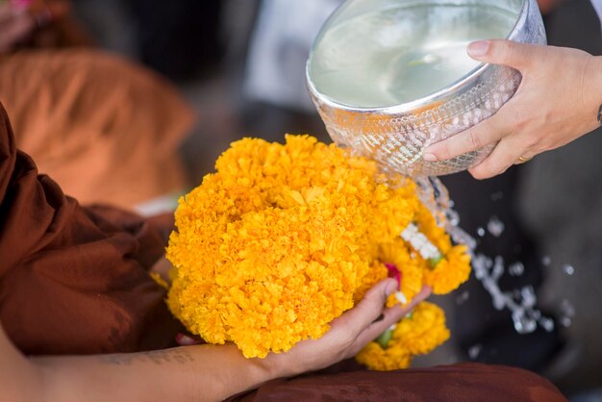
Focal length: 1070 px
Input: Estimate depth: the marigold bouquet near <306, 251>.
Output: 112.1 centimetres from the camera.
